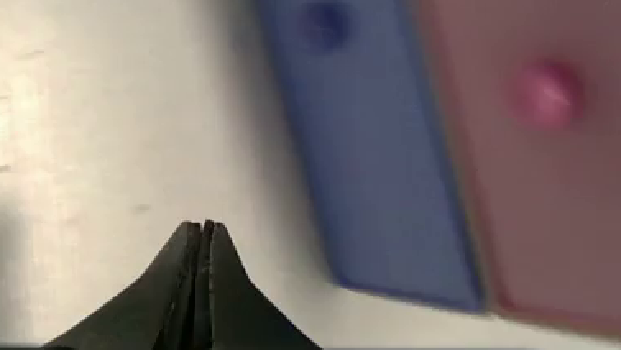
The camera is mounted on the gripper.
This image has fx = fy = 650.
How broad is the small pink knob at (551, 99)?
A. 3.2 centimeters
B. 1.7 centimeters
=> B
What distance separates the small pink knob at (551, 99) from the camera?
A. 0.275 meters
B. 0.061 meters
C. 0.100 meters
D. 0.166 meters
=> D
